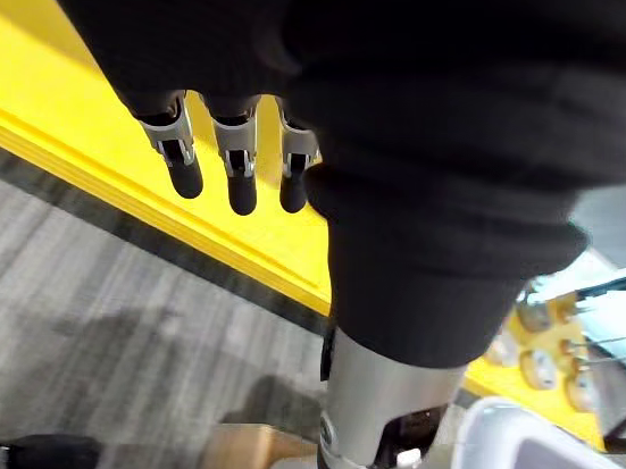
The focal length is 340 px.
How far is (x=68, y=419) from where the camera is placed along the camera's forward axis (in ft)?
1.550

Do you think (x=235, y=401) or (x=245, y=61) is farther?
(x=235, y=401)

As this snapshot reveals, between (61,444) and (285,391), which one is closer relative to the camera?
(61,444)

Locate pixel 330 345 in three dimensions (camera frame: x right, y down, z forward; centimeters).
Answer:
(0.6, 3.9, 11.8)

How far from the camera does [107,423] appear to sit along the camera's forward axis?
1.615 ft

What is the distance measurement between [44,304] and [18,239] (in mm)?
115

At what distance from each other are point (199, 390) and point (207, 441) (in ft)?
0.266

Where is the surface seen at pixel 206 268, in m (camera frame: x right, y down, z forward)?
(-0.212, 0.068, 0.673)

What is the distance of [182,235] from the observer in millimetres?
537

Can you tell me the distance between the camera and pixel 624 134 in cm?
5.1

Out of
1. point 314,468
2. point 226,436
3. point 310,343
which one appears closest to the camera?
point 314,468

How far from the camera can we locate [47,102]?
45.0 cm

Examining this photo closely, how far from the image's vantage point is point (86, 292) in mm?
553

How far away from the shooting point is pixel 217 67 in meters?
0.071

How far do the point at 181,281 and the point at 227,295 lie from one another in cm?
9.2

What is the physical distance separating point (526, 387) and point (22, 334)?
36.35 inches

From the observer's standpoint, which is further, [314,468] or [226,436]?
[226,436]

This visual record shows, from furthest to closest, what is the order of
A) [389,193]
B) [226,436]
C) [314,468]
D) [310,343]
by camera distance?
[310,343], [226,436], [314,468], [389,193]

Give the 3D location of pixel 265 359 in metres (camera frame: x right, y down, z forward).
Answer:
(-0.093, 0.244, 0.654)

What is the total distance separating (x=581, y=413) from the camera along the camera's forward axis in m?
0.777

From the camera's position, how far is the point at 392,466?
11.3 cm

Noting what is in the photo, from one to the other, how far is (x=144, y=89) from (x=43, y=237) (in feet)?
2.025

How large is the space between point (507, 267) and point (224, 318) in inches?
25.19
